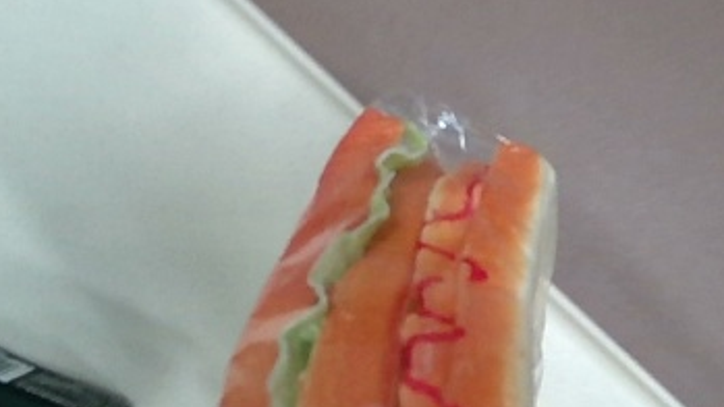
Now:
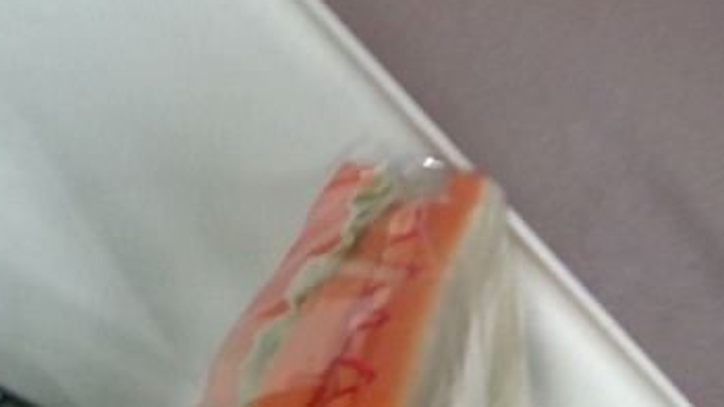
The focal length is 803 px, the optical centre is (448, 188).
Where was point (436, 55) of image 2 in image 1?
[373, 63]
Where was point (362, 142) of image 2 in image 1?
[317, 138]
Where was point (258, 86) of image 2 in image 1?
[228, 98]
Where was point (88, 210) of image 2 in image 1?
[94, 211]
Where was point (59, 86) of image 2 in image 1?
[62, 109]
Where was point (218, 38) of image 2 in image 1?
[193, 61]
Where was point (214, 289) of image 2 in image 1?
[205, 267]
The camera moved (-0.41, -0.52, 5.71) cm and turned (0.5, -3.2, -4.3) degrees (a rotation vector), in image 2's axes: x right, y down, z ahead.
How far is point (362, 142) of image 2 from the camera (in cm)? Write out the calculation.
Same point in image 1: (317, 138)
Lens distortion: small
With the camera's turn undone = (317, 138) rotated by (-0.5, 3.2, 4.3) degrees = (367, 137)
Shift in x = 367 − 362 = 5 px, too small to triangulate
Depth ≈ 23.9 cm
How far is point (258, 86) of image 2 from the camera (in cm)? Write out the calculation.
Same point in image 1: (228, 98)
Lens distortion: small
With the camera's turn undone = (228, 98) rotated by (-0.5, 3.2, 4.3) degrees = (283, 92)
Shift in x = 283 − 258 = 25 px
Pixels from centre = 283 − 448 = -165 px
Depth = (focal length × move right − pixels from centre × move ahead) / shift = (803 × (-0.41) − (-165) × 5.71) / 25 = (-329.23 − (-942.15)) / 25 = 612.92 / 25 = 24.5 cm
